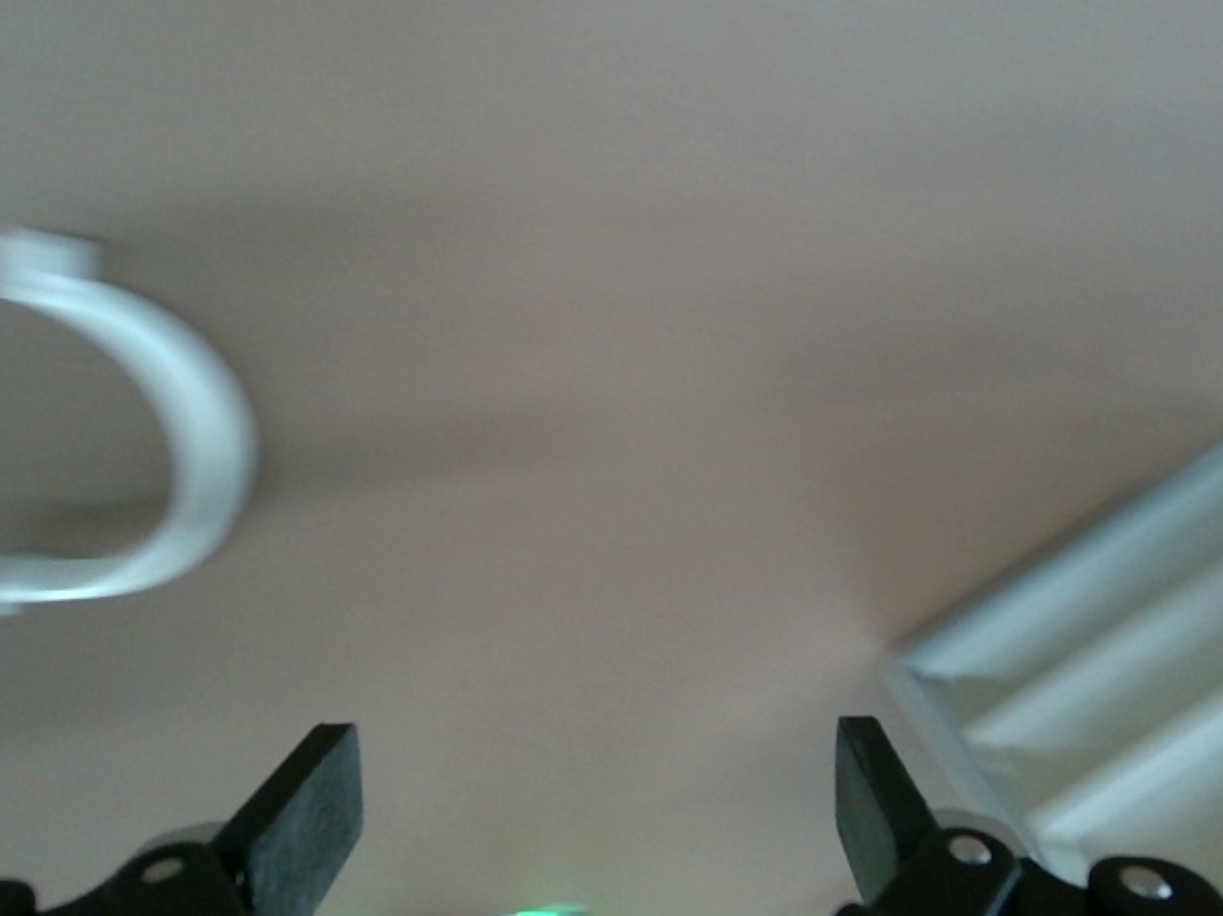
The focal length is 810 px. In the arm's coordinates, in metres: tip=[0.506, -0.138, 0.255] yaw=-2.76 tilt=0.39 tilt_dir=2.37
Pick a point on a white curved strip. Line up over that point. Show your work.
White curved strip: pixel (42, 272)
Going straight down, the gripper lands at: (539, 328)
Error right in the image ~ -0.211 m
Error up in the image ~ 0.045 m
Image right, in the arm's axes = (cos(yaw), sin(yaw)) = (cos(-2.76), sin(-2.76)) = (-0.928, -0.372)
Image up, in the arm's axes = (-sin(yaw), cos(yaw)) = (0.372, -0.928)
Move = error right * image right + error up * image up = -0.211 * (-0.928, -0.372) + 0.045 * (0.372, -0.928) = (0.213, 0.037) m
Goal = tip + move = (0.506, -0.138) + (0.213, 0.037) = (0.719, -0.101) m
Length of the move = sqrt(0.213**2 + 0.037**2) = 0.216 m
Lined up before moving (within 0.02 m)? 0.216 >= 0.02, so no
